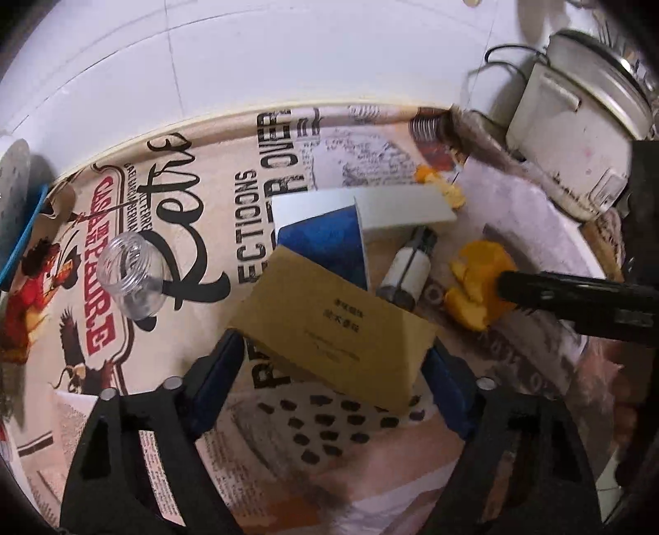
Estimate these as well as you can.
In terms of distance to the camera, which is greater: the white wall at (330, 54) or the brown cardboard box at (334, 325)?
I'd go with the white wall.
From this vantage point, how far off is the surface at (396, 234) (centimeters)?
20.4 centimeters or so.
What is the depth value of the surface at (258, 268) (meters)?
Around 0.185 meters.
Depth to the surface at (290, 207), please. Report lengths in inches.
7.9 inches from the camera.
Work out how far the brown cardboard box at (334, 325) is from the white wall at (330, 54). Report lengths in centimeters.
Roughly 31.0 centimeters in a straight line.
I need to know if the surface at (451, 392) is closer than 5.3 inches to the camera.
yes
